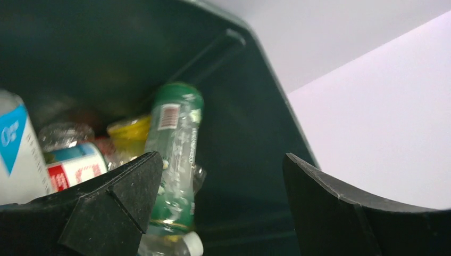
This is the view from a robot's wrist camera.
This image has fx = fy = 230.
Relative to the bin seen at (93,52), is steering to the right a move away from or toward it?
A) away from
B) toward
A
When adding a border on one side to centre the bin seen at (93,52), which side gets the border, right or left?
A) left
B) right
A
